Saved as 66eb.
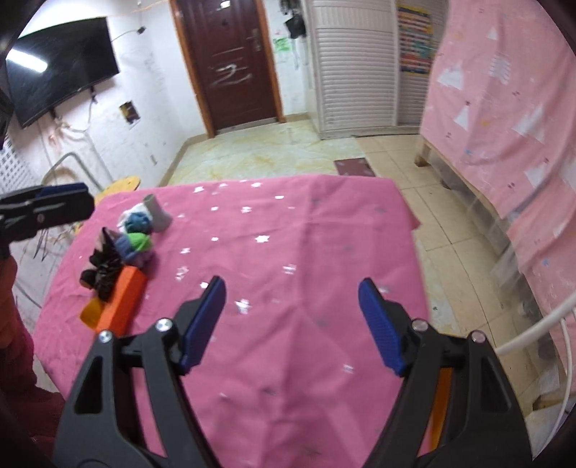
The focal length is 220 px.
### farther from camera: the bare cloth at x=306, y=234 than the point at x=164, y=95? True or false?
false

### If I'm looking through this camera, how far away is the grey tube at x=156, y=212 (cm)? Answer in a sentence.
In this image, the depth of the grey tube at x=156, y=212 is roughly 25.5 cm.

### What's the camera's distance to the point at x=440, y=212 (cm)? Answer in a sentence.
Along the camera's viewing axis, the point at x=440, y=212 is 115.5 cm out.

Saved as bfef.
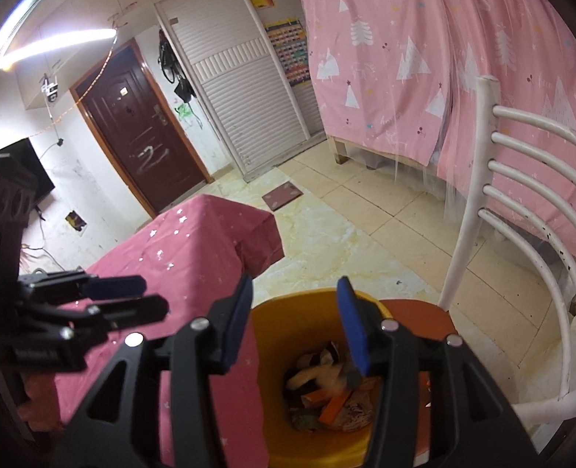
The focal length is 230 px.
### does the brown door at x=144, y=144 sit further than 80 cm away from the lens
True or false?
true

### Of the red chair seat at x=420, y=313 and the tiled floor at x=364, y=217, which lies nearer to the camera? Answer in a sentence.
Between the red chair seat at x=420, y=313 and the tiled floor at x=364, y=217, the one closer to the camera is the red chair seat.

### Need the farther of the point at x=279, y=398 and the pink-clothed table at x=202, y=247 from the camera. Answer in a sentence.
Of the point at x=279, y=398 and the pink-clothed table at x=202, y=247, the more remote from the camera is the point at x=279, y=398.

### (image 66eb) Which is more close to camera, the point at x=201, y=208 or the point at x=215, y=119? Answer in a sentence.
Of the point at x=201, y=208 and the point at x=215, y=119, the shallower in depth is the point at x=201, y=208.

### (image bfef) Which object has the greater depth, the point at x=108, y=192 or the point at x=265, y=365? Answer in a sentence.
Given the point at x=108, y=192 and the point at x=265, y=365, the farther one from the lens is the point at x=108, y=192.

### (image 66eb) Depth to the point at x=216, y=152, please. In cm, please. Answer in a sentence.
The range from the camera to the point at x=216, y=152 is 200.6 cm.

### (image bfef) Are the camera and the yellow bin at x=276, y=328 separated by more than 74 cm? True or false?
false

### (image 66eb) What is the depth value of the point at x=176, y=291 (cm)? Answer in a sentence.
The picture puts the point at x=176, y=291 at a depth of 20.1 cm.

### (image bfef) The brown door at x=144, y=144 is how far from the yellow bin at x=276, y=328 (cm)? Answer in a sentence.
The brown door at x=144, y=144 lies at a distance from the yellow bin at x=276, y=328 of about 253.4 cm.

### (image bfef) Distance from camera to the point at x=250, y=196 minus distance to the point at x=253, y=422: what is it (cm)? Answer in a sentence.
From the camera, the point at x=250, y=196 is more distant than the point at x=253, y=422 by 173.5 cm.

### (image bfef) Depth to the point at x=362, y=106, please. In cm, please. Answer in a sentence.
The camera sees the point at x=362, y=106 at a depth of 108.9 cm.

